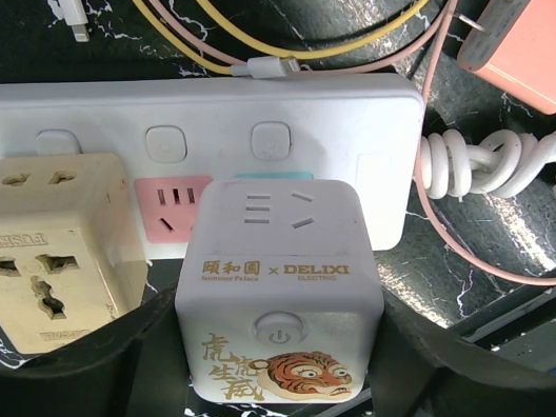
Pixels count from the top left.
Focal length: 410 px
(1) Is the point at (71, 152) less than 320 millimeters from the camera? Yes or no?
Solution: yes
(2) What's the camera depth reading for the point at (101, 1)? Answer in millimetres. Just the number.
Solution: 164
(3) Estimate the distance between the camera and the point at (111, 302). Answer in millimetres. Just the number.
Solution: 149
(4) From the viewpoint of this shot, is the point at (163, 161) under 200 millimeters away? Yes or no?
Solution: yes
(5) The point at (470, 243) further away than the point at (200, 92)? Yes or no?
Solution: yes
